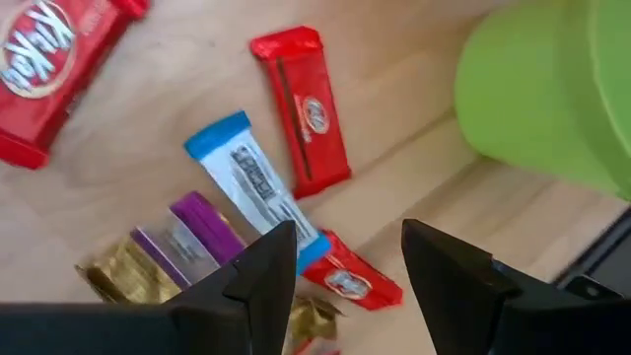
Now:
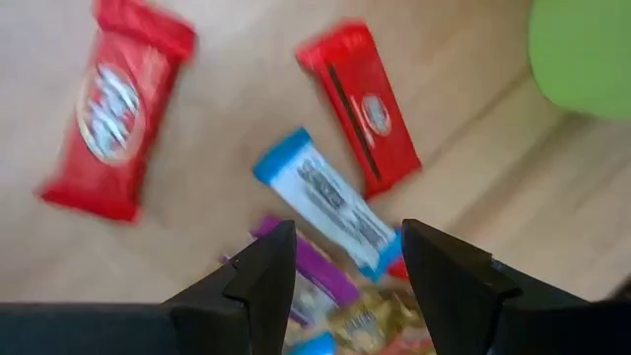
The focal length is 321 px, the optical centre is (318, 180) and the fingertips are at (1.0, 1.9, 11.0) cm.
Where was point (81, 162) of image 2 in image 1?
out of view
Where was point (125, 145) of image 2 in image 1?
[48, 84]
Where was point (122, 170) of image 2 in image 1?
[37, 110]
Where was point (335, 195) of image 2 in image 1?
[265, 186]
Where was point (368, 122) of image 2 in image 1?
[307, 122]
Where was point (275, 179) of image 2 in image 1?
[207, 158]
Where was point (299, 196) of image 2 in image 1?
[228, 179]
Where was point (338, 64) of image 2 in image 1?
[288, 62]
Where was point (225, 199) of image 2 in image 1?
[149, 169]
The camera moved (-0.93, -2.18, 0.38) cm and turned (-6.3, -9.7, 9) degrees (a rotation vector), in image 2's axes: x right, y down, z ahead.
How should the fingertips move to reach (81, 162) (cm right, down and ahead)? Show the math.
Same point in image 1: out of view, so can't triangulate
Estimated depth ≈ 13.5 cm
Right of the camera = (x - centre x) × depth / focal length = (81 - 318) × 13.5 / 321 = -10.0 cm
Down from the camera = (y - centre y) × depth / focal length = (162 - 180) × 13.5 / 321 = -0.8 cm
From the fingertips = (right, down, depth) - fingertips = (-10.0, -0.8, 13.5) - (1.0, 1.9, 11.0) = (-11.0, -2.7, 2.5) cm
Between the fingers? no
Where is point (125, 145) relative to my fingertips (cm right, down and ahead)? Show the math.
Same point in image 1: (48, 84)
Lens distortion: small
With the camera's turn undone = (48, 84) rotated by (6.3, 9.7, -9) degrees = (111, 95)
Shift in y = 95 - 145 = -50 px
Pixels from centre = 95 - 180 = -85 px
Depth = (focal length × move down - pixels from centre × move ahead) / shift = (321 × (-2.18) - (-85) × 0.38) / (-50) = (-699.78 - (-32.3)) / (-50) = -667.48 / (-50) = 13.3 cm
Right of the camera = (x - centre x) × depth / focal length = (125 - 318) × 13.3 / 321 = -8.0 cm
Down from the camera = (y - centre y) × depth / focal length = (145 - 180) × 13.3 / 321 = -1.5 cm
From the fingertips = (right, down, depth) - fingertips = (-8.0, -1.5, 13.3) - (1.0, 1.9, 11.0) = (-9.0, -3.4, 2.3) cm
Between the fingers? no
